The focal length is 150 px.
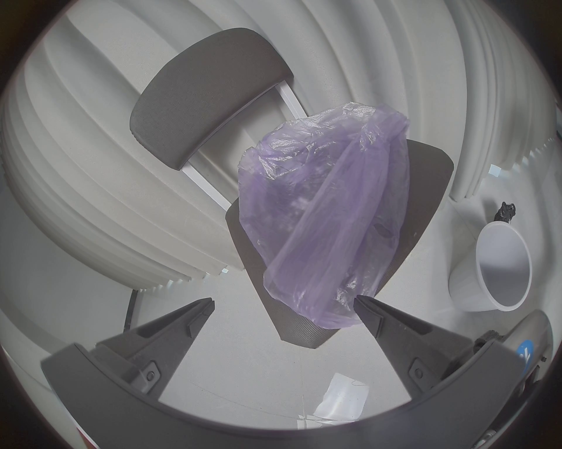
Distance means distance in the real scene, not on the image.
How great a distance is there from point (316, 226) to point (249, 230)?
90 mm

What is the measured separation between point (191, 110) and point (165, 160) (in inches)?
4.95

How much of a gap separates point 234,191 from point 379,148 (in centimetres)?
45.3

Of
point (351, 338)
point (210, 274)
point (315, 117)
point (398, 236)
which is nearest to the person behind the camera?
point (398, 236)

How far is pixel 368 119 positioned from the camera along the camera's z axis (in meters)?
0.229

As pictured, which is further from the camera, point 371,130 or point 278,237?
point 371,130

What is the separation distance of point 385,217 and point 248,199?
191 mm

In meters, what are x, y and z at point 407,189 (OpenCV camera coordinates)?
(0.170, -0.048, 0.165)

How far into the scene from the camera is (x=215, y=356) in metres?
0.616

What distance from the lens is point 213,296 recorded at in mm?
865

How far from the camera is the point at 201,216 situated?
59.0 centimetres

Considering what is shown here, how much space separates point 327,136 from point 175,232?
2.108ft

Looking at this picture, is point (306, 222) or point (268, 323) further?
point (268, 323)

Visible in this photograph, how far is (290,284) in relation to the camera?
12.7cm

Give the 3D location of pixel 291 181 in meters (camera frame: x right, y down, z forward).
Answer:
(0.017, -0.075, 0.254)

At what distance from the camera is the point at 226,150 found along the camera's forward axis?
1.348 ft

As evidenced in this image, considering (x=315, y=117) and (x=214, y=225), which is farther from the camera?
(x=214, y=225)

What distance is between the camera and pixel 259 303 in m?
0.690

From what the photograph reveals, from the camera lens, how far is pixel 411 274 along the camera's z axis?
0.428 metres

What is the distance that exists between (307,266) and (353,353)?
534 mm

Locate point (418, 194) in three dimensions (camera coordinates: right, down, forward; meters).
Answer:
(0.184, -0.042, 0.158)

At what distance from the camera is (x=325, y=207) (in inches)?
6.15

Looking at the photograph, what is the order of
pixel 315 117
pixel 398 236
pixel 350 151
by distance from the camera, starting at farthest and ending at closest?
1. pixel 315 117
2. pixel 350 151
3. pixel 398 236
